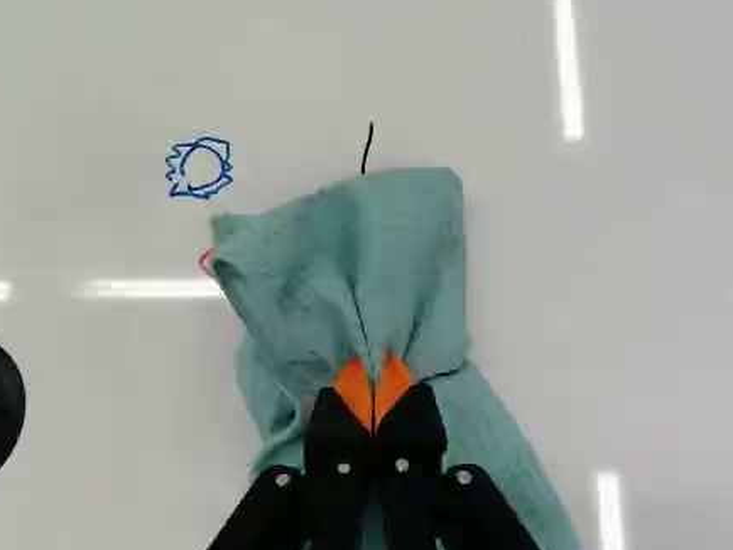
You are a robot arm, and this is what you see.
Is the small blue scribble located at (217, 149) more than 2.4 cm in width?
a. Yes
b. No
a.
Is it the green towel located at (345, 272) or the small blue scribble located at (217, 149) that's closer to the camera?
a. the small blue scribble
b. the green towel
b.
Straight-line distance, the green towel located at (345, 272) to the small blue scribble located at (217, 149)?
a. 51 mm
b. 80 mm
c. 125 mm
c.
